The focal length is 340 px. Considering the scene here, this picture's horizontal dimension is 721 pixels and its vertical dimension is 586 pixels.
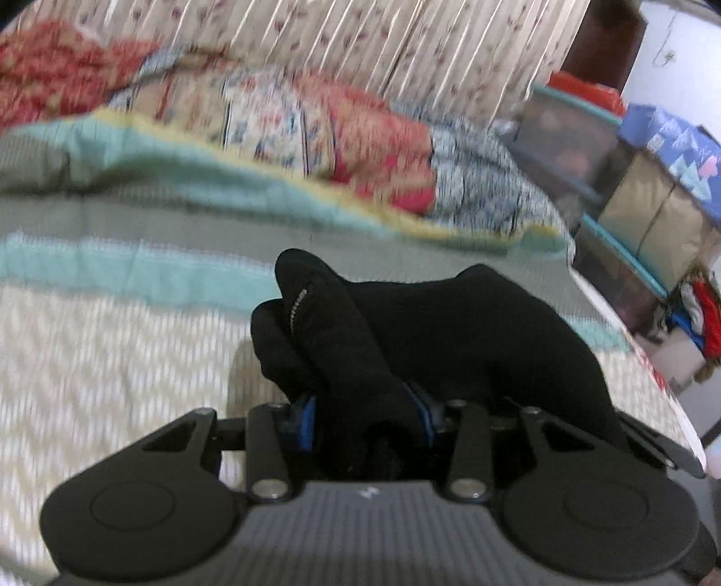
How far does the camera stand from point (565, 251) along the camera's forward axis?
30.16 inches

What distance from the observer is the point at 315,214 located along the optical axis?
461mm

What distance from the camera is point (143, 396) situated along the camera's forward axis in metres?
0.211

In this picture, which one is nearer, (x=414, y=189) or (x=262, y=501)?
(x=262, y=501)

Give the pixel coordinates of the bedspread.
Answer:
(113, 361)

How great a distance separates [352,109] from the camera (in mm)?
539

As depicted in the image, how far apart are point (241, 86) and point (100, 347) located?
57.9 cm

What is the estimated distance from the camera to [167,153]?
36.4 centimetres

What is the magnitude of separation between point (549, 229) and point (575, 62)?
1.224 metres

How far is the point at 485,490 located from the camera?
0.191 ft

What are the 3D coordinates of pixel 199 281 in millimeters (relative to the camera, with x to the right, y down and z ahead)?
(-182, -31, 328)

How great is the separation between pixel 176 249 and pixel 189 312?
102mm

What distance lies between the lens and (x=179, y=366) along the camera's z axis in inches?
9.69

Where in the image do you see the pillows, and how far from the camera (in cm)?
[361, 135], 51.0 cm

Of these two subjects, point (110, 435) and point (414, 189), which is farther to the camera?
point (414, 189)

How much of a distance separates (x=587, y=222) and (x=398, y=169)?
0.675 meters

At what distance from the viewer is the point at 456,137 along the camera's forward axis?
67.0cm

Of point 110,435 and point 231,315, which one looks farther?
point 231,315

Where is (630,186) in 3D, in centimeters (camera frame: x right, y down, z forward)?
(75.5, -35.7, 70.7)
